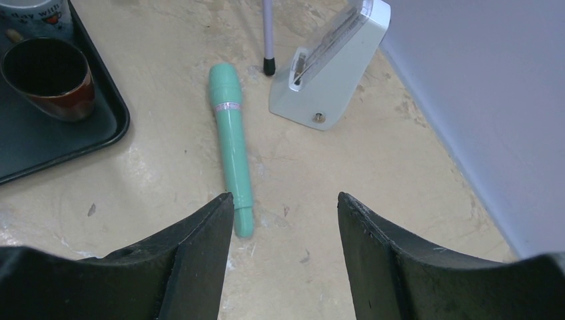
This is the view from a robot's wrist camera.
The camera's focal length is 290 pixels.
Input: If a bug swapped left and right in a detector, which object would it wrongly call the right one, the mug at (40, 17) or the teal pen at (224, 88)?
Output: the mug
Input: If the camera were pointing due north, would the teal pen at (224, 88) be east or west of the brown cup at (46, 69)?
Output: east
Input: Suppose a sheet of paper hides the photo's left half. Would most of the black tray at (42, 141) be hidden?
Output: yes
Input: Relative to the mug at (40, 17), does the gripper go toward or away from it when sliding slightly right in the camera's view?
Output: away from
